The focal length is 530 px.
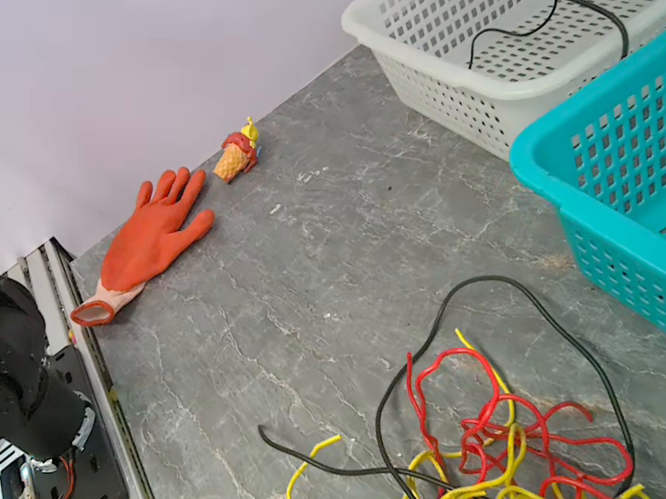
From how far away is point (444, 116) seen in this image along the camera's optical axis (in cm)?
53.5

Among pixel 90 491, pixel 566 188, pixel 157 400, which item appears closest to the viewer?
pixel 566 188

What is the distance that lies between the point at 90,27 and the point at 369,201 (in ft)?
1.22

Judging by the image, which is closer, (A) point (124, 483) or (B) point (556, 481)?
(B) point (556, 481)

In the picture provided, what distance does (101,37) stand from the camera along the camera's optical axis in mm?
609

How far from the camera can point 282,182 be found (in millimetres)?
596

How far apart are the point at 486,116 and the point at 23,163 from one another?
0.52 metres

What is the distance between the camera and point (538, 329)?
385 millimetres

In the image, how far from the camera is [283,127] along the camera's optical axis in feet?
2.21

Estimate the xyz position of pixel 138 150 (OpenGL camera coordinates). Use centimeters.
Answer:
(-26.0, 12.1, -68.8)

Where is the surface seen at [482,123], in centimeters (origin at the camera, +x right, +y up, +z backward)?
(11.9, 9.4, -47.7)

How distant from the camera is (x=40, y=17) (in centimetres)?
56.5

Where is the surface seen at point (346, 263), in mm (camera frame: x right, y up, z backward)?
(9, -14, -483)

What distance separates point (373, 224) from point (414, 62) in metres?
0.13

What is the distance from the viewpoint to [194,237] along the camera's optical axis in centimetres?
56.2

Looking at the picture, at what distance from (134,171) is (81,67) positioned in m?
0.14

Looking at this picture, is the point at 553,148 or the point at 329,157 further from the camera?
the point at 329,157

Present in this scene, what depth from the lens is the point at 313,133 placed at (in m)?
0.64

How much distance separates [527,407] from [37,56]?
23.25 inches

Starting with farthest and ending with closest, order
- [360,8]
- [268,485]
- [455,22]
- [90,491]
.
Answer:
[455,22], [360,8], [90,491], [268,485]

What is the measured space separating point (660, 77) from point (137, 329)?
0.46 metres

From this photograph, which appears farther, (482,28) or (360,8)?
(482,28)

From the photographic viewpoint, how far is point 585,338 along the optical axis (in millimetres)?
372
